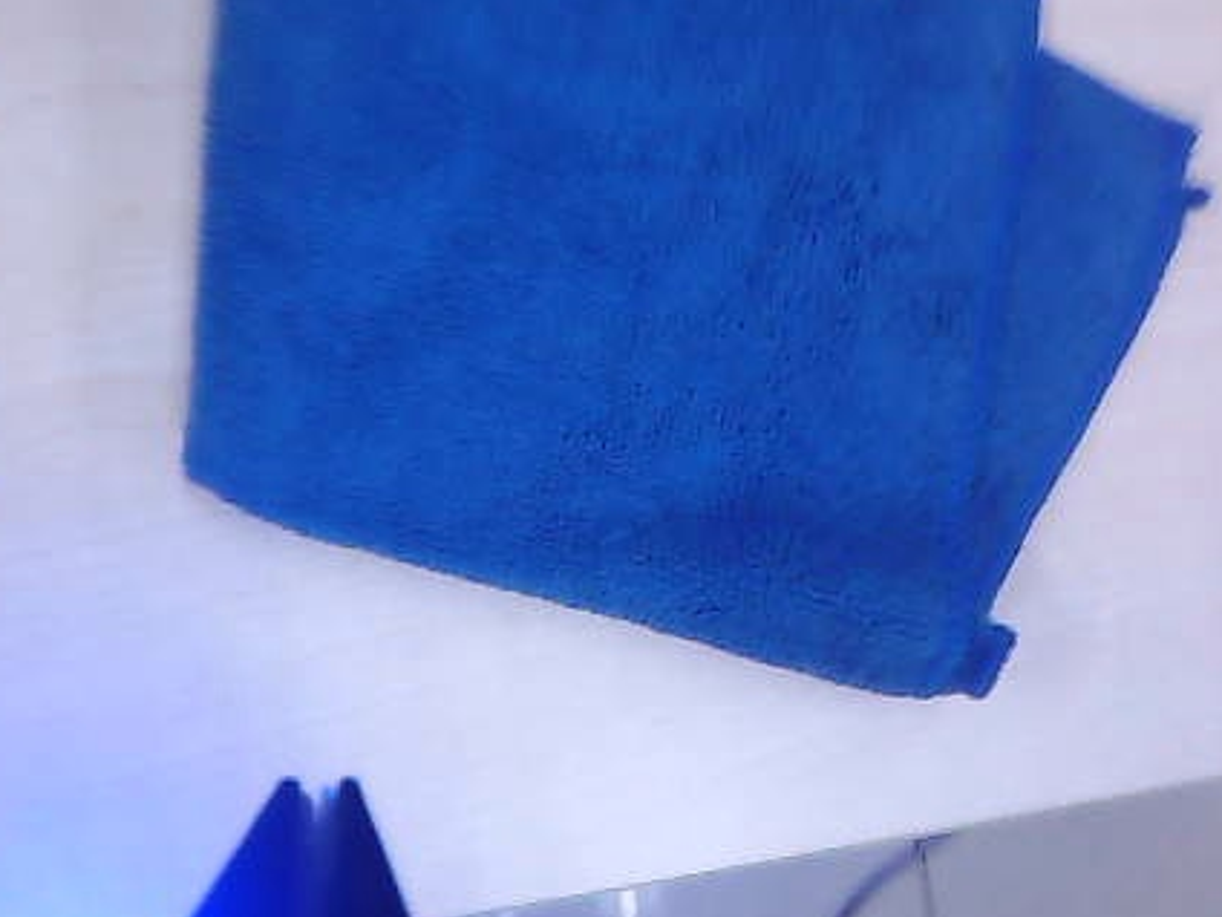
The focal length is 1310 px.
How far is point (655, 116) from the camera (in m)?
0.262
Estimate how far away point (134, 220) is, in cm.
27.6
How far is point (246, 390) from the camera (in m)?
0.253
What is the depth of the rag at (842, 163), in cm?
27.9
